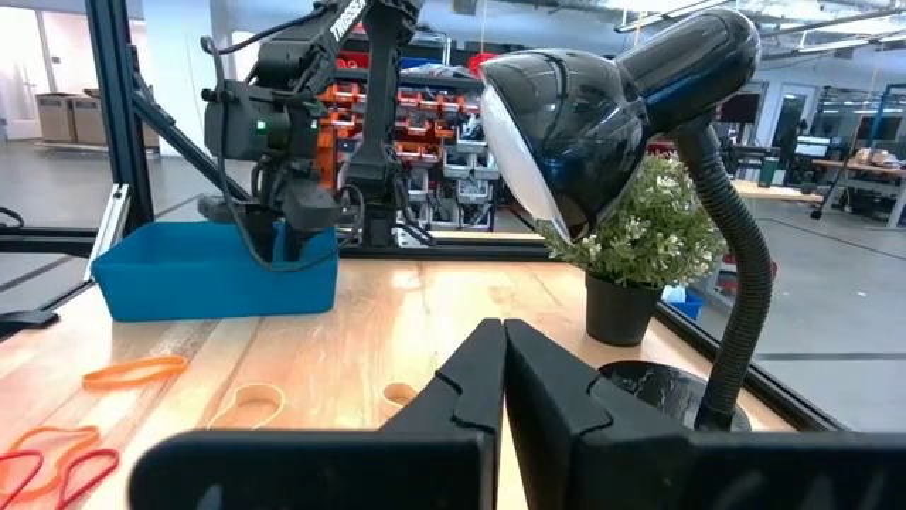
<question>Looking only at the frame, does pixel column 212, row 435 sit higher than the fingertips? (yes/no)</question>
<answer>No.</answer>
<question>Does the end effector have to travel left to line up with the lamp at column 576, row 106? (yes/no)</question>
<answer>No.</answer>
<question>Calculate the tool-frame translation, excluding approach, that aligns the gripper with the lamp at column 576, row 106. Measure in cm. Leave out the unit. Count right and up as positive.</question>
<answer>[5.8, 4.4]</answer>
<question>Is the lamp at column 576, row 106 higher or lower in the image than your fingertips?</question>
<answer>Higher.</answer>
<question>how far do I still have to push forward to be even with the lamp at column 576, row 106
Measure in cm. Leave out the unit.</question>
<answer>18.0</answer>
